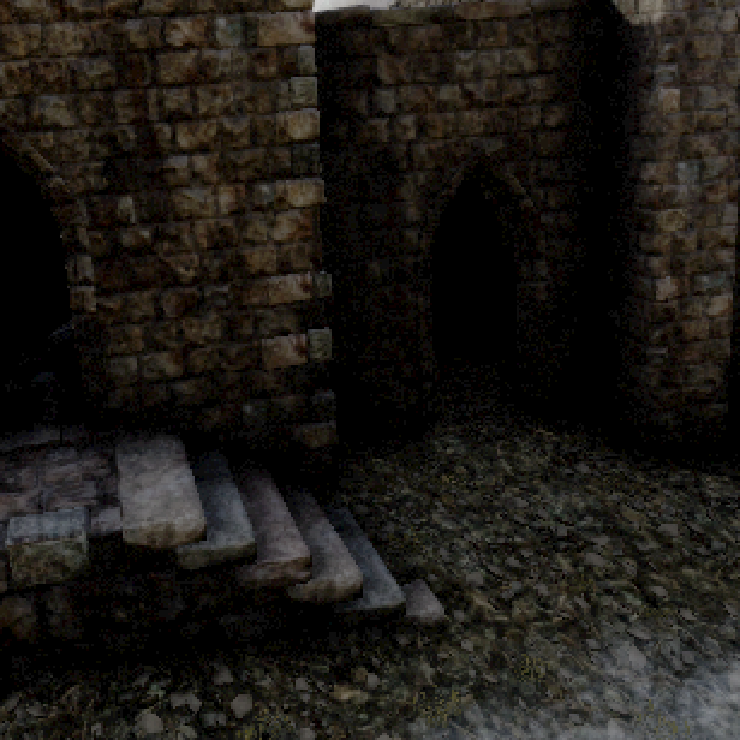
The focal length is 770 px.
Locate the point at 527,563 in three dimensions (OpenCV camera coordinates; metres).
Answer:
(1.78, 2.23, 10.38)

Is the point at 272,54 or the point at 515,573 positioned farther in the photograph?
the point at 515,573

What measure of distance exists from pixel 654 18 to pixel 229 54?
5872mm

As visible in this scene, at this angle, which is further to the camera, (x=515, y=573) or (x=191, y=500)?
(x=515, y=573)

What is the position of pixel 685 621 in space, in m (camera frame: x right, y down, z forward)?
(3.37, 2.67, 10.01)

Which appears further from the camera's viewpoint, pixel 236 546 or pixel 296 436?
pixel 296 436

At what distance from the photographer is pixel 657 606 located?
10125mm

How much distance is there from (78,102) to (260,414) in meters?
4.69

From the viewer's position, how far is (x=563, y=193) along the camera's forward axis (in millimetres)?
12295

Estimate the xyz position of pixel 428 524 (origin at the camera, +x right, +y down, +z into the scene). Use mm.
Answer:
(646, 1904, 10709)

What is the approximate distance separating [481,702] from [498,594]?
1.52m

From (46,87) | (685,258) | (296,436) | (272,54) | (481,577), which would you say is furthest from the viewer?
(685,258)

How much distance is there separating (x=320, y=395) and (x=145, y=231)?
3257 millimetres

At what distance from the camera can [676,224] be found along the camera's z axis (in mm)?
11551

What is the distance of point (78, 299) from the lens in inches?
358

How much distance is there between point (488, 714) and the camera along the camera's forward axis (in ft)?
27.7

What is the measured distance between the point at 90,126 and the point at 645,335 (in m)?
8.40

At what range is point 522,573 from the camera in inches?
403

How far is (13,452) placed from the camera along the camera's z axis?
9274mm

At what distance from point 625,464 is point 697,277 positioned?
2.89 metres

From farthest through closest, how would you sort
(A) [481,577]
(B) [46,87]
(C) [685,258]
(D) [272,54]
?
(C) [685,258], (A) [481,577], (D) [272,54], (B) [46,87]

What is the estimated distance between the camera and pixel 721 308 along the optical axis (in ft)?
40.3

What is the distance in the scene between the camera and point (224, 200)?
9.33 metres
